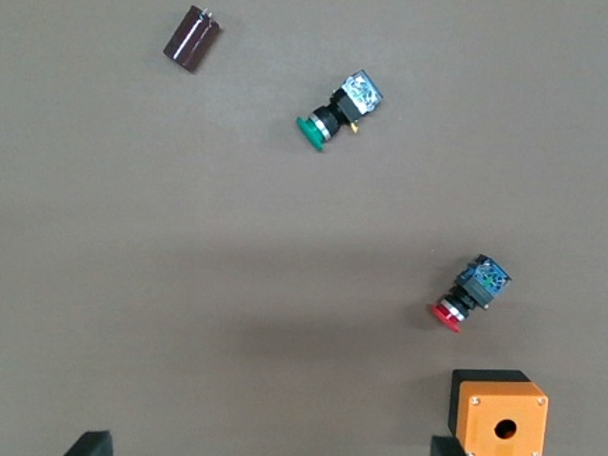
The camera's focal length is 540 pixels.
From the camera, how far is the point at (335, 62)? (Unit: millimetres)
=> 520 millimetres
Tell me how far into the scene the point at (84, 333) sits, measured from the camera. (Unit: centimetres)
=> 56.4 centimetres
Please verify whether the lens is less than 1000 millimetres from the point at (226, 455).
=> yes
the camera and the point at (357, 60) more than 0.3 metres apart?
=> yes
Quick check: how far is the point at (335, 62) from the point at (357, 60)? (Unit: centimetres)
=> 2.1 centimetres
